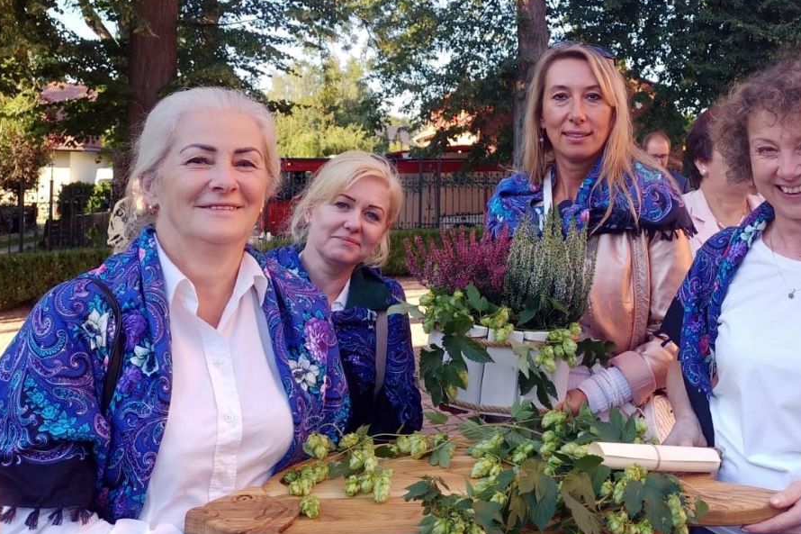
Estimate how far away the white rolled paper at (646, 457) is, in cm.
159.1
